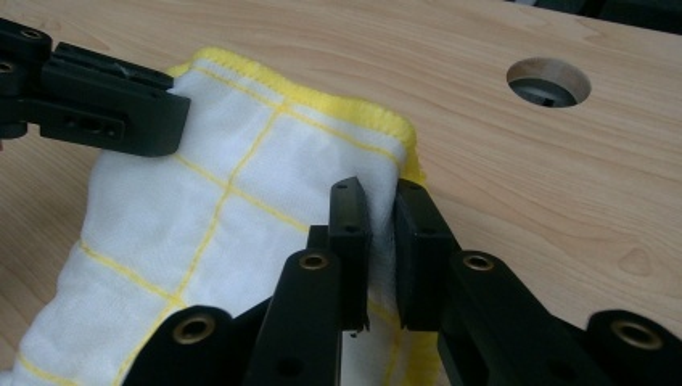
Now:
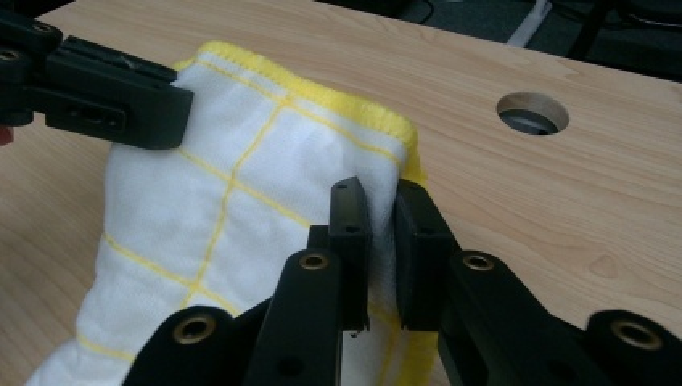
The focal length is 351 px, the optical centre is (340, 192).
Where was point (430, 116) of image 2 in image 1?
[431, 88]
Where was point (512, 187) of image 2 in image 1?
[526, 169]
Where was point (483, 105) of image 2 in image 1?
[491, 74]
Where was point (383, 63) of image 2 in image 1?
[377, 28]
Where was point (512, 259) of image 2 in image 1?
[527, 255]
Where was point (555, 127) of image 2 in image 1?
[573, 98]
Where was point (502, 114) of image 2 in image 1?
[513, 84]
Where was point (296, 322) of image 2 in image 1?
on the gripper
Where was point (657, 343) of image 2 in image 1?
on the gripper
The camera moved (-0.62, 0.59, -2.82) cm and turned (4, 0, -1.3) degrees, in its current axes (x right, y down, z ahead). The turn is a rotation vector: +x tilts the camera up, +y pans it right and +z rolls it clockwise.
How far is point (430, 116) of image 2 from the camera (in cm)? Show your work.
In image 1: (431, 88)
Lens distortion: small
Corrected for the turn = (431, 88) rotated by (-4, 0, 1.3) degrees = (431, 116)
Shift in x = 431 − 430 = 1 px, too small to triangulate
Estimated depth ≈ 26.3 cm
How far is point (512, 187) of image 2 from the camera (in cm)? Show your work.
In image 1: (526, 169)
Lens distortion: small
Corrected for the turn = (526, 169) rotated by (-4, 0, 1.3) degrees = (526, 198)
Shift in x = 526 − 512 = 14 px
Pixels from centre = 526 − 340 = 186 px
Depth = (focal length × move right − pixels from centre × move ahead) / shift = (351 × (-0.62) − 186 × (-2.82)) / 14 = (-217.62 − (-524.52)) / 14 = 306.9 / 14 = 21.9 cm
